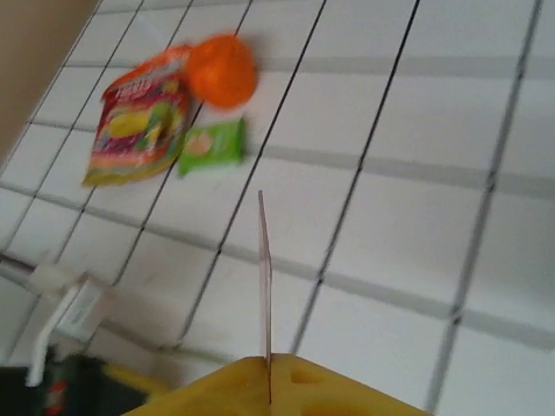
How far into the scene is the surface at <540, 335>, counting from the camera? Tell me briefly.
Somewhere near 27.7 cm.
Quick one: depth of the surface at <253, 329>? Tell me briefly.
It's 35.7 cm away.
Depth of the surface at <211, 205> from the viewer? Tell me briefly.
The surface at <211, 205> sits about 42.9 cm away.
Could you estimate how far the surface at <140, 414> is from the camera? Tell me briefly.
The surface at <140, 414> sits about 6.8 cm away.
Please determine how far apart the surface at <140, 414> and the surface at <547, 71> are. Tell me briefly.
I get 38.1 cm.
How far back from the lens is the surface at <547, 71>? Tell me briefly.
Roughly 34.8 cm.
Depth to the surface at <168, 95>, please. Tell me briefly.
46.3 cm, roughly.
